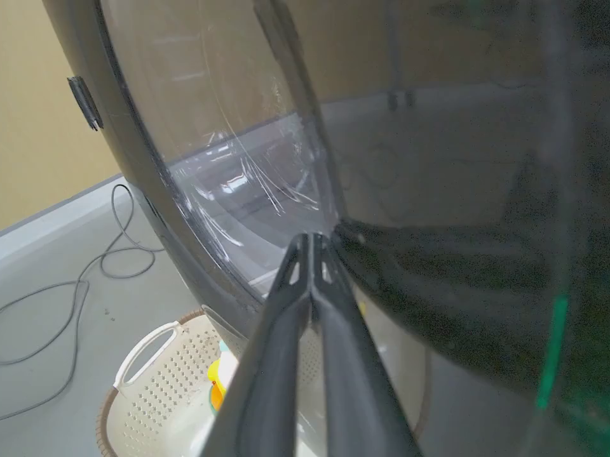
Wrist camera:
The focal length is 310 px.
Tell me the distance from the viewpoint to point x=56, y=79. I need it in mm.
793 millimetres

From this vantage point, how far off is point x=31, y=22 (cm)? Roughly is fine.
71 centimetres

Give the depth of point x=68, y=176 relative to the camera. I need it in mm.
907 millimetres

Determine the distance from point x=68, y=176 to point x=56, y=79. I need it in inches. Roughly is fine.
11 inches

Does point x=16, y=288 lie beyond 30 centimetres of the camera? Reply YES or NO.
YES

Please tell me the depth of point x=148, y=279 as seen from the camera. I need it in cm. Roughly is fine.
75 centimetres

